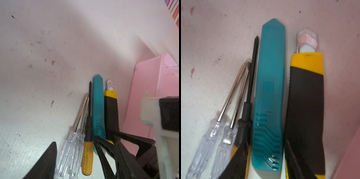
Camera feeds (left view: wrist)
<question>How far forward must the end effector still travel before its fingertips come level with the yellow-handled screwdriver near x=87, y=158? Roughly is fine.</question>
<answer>0.05 metres along the approach axis.</answer>
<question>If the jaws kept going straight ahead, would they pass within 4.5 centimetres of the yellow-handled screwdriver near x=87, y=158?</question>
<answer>nope</answer>
